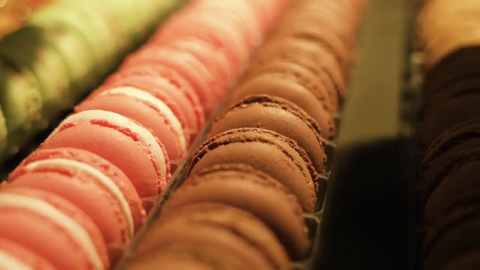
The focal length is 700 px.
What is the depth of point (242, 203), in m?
0.214
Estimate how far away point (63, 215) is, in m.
0.219
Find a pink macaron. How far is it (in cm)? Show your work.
Location: (86, 190)
Edge pixels: (30, 155), (141, 225)
Apparent size = √((141 - 30)² + (225 - 155)²) = 131 px
True size ≈ 4.4 cm
Depth = focal length × true size / apparent size = 700 × 4.4 / 131 = 23.5 cm
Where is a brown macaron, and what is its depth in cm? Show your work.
Location: (221, 221)
Edge pixels: (161, 218), (283, 247)
Apparent size = √((283 - 161)² + (247 - 218)²) = 125 px
True size ≈ 3.7 cm
Depth = focal length × true size / apparent size = 700 × 3.7 / 125 = 20.7 cm
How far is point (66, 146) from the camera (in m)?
0.249
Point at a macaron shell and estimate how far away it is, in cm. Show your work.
Location: (250, 201)
Edge pixels: (189, 178), (303, 224)
Apparent size = √((303 - 189)² + (224 - 178)²) = 123 px
True size ≈ 3.8 cm
Depth = focal length × true size / apparent size = 700 × 3.8 / 123 = 21.6 cm
